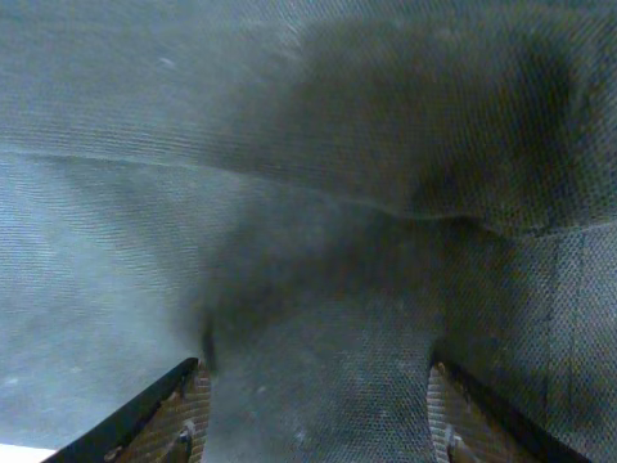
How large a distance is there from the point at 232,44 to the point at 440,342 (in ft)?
0.286

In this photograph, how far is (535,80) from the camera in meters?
0.085

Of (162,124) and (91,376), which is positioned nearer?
(162,124)

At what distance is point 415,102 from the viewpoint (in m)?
0.091

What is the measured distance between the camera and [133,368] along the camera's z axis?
0.391 feet

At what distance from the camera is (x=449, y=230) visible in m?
0.098

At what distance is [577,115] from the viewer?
0.274ft

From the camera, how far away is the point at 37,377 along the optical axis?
0.123 metres

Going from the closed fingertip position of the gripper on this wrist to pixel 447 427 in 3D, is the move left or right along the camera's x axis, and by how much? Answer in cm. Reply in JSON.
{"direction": "right", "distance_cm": 2.6}

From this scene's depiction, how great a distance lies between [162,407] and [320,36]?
80 millimetres

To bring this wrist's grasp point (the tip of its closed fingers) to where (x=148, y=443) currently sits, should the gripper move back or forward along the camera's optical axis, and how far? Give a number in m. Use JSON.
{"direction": "back", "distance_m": 0.030}

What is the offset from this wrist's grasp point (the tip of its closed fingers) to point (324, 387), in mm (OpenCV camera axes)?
(2, 7, 17)

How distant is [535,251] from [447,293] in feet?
0.072

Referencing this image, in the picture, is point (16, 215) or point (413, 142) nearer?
point (413, 142)

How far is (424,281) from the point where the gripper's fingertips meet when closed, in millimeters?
35

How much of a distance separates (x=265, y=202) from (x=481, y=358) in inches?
2.59

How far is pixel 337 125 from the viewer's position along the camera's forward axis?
0.094 m

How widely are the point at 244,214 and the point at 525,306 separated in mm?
71

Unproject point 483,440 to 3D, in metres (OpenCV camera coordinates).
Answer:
(0.028, 0.033, 0.066)

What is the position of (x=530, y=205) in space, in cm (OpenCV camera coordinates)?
(4.8, -0.6, 8.9)

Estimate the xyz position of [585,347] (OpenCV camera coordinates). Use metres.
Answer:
(0.067, 0.028, 0.098)

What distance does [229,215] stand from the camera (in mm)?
106

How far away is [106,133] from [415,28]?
0.077 metres

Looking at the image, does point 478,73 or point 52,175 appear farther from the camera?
point 52,175

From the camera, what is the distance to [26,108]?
106mm
